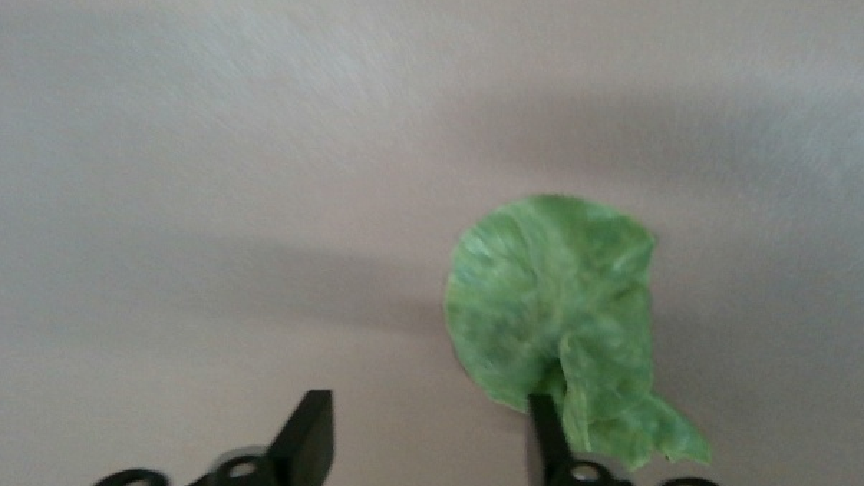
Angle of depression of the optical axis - 74 deg
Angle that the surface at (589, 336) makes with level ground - 12 deg
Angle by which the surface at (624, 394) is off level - 26 deg
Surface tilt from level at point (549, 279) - 28 deg
